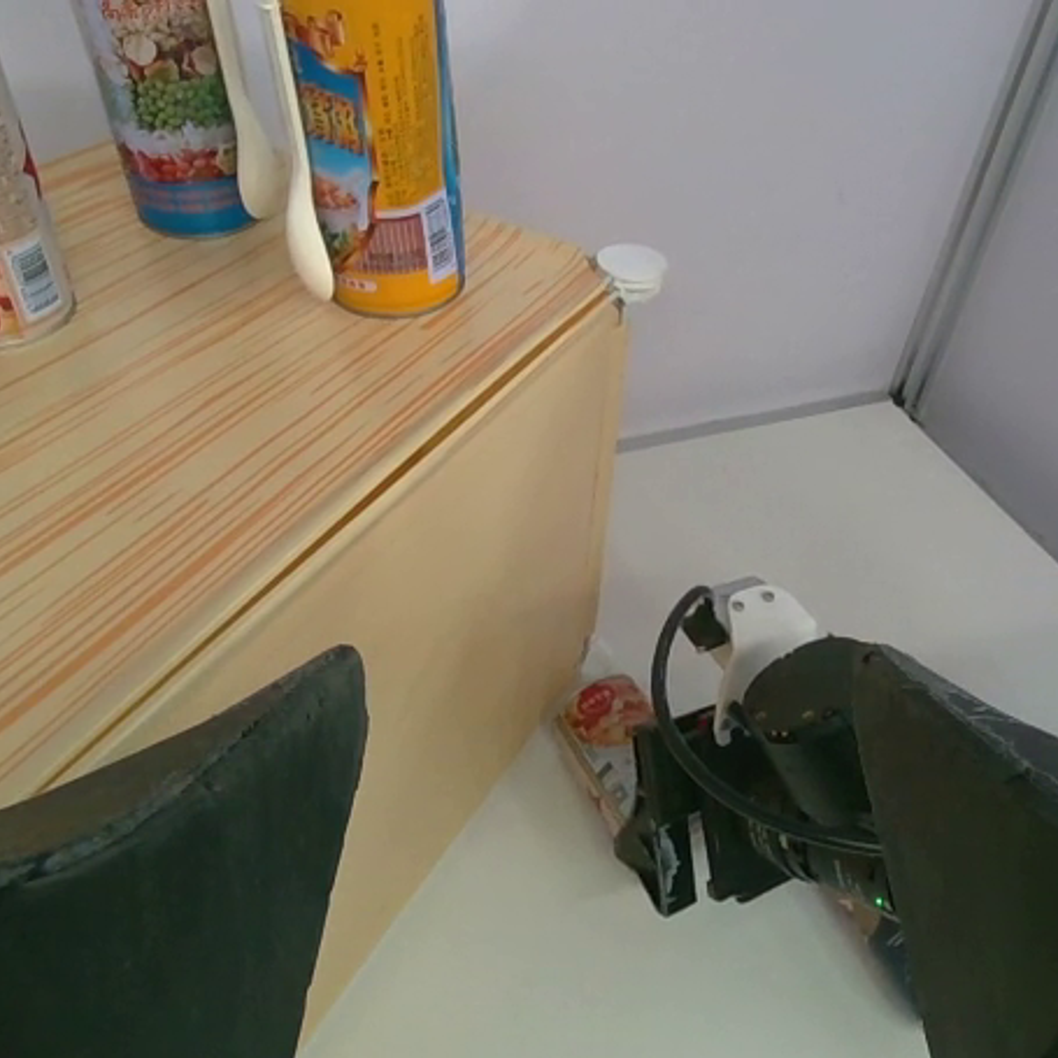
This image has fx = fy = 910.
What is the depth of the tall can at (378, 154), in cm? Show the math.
Real span ≈ 5.9 cm
Edge pixels: (310, 162), (456, 146)
Span in the image = √((456 − 310)² + (162 − 146)²) = 147 px
Depth = focal length × real span / span in the image = 910 × 5.9 / 147 = 36.5 cm
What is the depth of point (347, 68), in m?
0.332
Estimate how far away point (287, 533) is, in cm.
30.0
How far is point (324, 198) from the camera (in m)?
0.372
